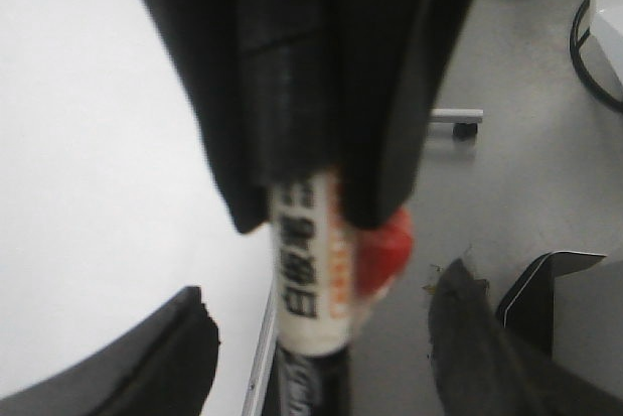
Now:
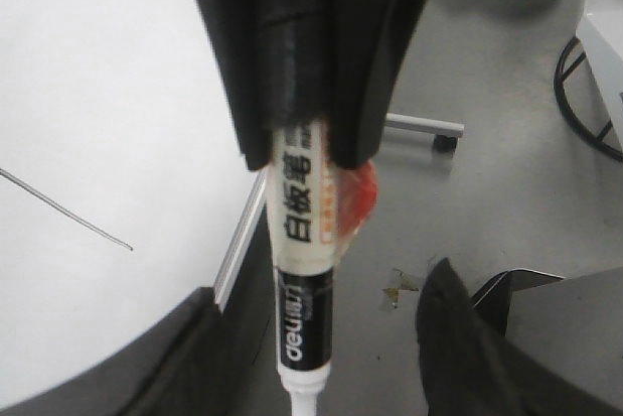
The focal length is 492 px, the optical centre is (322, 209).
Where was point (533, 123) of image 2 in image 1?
[554, 96]
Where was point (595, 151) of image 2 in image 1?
[621, 116]
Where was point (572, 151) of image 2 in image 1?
[597, 120]
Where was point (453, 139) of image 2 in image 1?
[473, 125]
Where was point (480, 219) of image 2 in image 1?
[511, 202]
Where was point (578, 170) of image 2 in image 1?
[606, 139]
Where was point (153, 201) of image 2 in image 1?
[189, 261]
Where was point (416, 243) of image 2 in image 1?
[448, 235]
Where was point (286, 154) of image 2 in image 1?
moved
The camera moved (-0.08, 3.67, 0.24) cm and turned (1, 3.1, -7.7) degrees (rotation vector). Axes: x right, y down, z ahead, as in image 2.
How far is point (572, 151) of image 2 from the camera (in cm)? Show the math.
Match in image 1: (597, 120)
Lens distortion: small
Without the rotation = (597, 120) rotated by (-1, -3.1, 7.7) degrees = (571, 166)
Shift in y = 166 - 151 = 15 px
Pixels from centre = 166 - 209 = -43 px
Depth = (focal length * move down - pixels from centre * move ahead) / shift = (492 * 3.67 - (-43) * 0.24) / 15 = (1805.64 - (-10.32)) / 15 = 1815.96 / 15 = 121.1 cm
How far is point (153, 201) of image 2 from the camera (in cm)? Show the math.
Match in image 1: (189, 261)
Lens distortion: small
Without the rotation = (189, 261) rotated by (-1, -3.1, 7.7) degrees = (153, 250)
Shift in y = 250 - 201 = 49 px
Pixels from centre = 250 - 209 = 41 px
Depth = (focal length * move down - pixels from centre * move ahead) / shift = (492 * 3.67 - 41 * 0.24) / 49 = (1805.64 - 9.84) / 49 = 1795.8 / 49 = 36.6 cm
